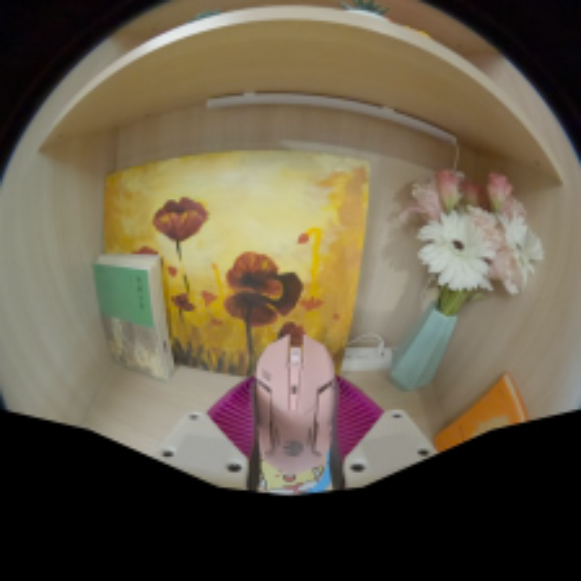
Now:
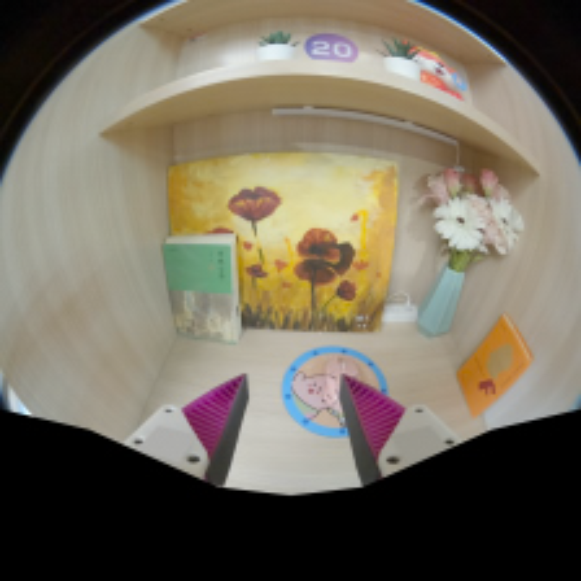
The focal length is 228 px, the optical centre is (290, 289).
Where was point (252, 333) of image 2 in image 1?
[185, 371]
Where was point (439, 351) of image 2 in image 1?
[415, 409]
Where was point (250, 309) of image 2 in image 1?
[180, 346]
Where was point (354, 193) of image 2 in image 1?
[303, 204]
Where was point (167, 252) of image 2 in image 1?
[96, 273]
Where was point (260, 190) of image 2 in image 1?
[186, 202]
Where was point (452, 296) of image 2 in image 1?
[437, 347]
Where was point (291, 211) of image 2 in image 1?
[220, 229]
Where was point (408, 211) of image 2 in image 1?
[385, 231]
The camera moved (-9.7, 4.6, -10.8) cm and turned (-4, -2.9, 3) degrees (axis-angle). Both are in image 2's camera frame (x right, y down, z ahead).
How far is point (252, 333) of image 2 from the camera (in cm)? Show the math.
Match in image 1: (185, 371)
Lens distortion: too large to triangulate
Depth by eye ≈ 54.8 cm
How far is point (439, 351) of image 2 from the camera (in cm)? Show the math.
Match in image 1: (415, 409)
Lens distortion: too large to triangulate
Depth by eye ≈ 47.0 cm
